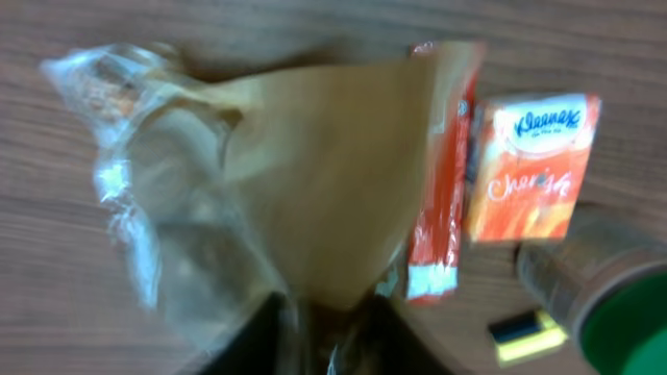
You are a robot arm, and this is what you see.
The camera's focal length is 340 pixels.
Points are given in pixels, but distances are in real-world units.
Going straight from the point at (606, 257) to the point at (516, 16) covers 5 in.
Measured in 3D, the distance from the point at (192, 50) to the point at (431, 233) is 6 in.
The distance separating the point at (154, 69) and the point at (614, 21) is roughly 9 in.
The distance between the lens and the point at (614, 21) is 6 in.
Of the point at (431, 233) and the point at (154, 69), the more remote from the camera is the point at (431, 233).
